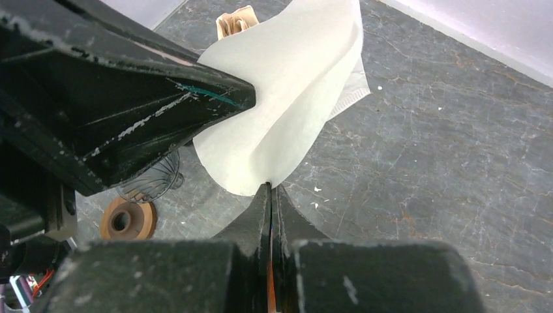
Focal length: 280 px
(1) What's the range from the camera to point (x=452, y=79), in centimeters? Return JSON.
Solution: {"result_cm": 45.5}
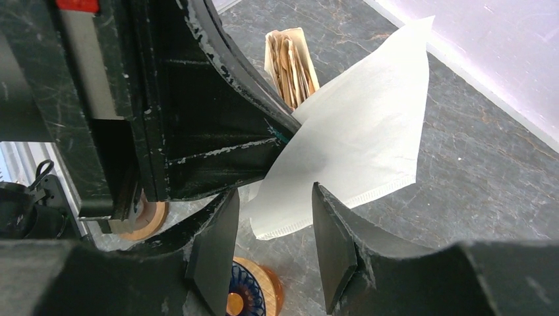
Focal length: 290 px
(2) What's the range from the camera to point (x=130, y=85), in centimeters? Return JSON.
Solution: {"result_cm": 7.6}
